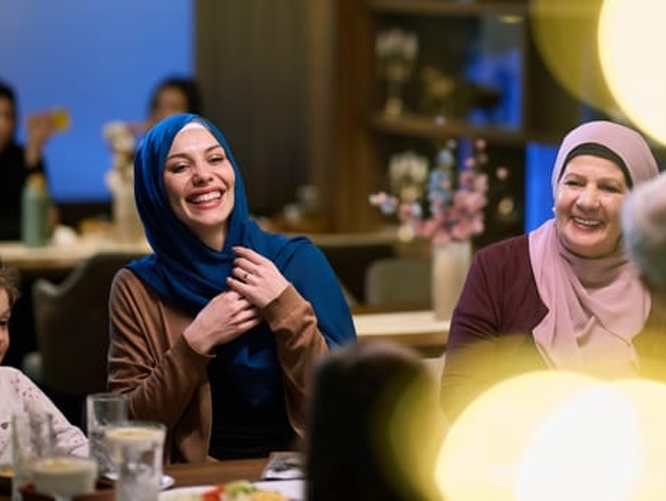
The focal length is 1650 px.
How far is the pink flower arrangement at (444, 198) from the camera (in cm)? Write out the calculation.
Endpoints: (369, 196), (487, 196)
Real size ≈ 33.7 cm
Size in pixels = 487 − 369 = 118 px
Distance from the camera = focal length × real size ÷ size in pixels = 1650 × 33.7 ÷ 118 = 471.2 cm
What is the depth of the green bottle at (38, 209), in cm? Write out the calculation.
Endpoints: (36, 171), (36, 247)
Real size ≈ 28.6 cm
Size in pixels = 247 − 171 = 76 px
Distance from the camera = focal length × real size ÷ size in pixels = 1650 × 28.6 ÷ 76 = 620.9 cm
